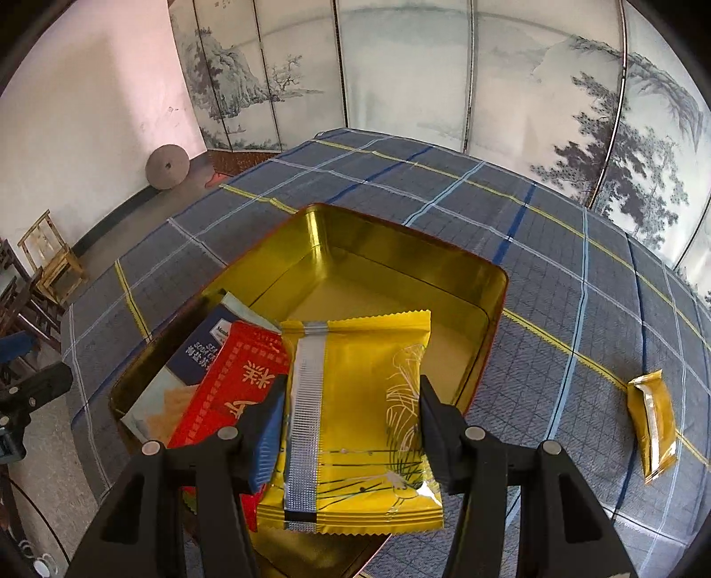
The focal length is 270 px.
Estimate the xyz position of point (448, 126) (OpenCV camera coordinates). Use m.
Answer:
(0.348, -0.645, 0.767)

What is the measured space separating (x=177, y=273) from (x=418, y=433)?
29.0 cm

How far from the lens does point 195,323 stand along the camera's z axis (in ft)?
0.556

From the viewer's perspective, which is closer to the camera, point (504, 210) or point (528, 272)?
point (528, 272)

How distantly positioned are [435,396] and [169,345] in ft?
0.545

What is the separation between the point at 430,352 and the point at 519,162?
2.906 ft

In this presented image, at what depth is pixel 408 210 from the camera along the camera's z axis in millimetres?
300

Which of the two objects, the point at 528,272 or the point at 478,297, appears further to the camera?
the point at 528,272

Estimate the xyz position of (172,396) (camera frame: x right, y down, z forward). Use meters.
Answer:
(-0.104, 0.052, 0.129)

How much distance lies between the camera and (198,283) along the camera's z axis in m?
0.247

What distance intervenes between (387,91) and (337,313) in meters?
0.990

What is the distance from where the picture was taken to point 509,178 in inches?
14.35

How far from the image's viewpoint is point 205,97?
1222 mm

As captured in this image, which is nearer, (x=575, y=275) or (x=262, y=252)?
(x=262, y=252)

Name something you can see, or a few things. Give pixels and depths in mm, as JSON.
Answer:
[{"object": "gold tin", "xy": [498, 285], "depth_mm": 167}, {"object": "table", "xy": [556, 249], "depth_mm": 250}, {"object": "yellow packet", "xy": [360, 418], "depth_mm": 95}]

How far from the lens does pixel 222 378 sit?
13.0 cm

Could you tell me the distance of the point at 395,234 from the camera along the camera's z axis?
20.4cm

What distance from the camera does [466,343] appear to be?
18.8 cm
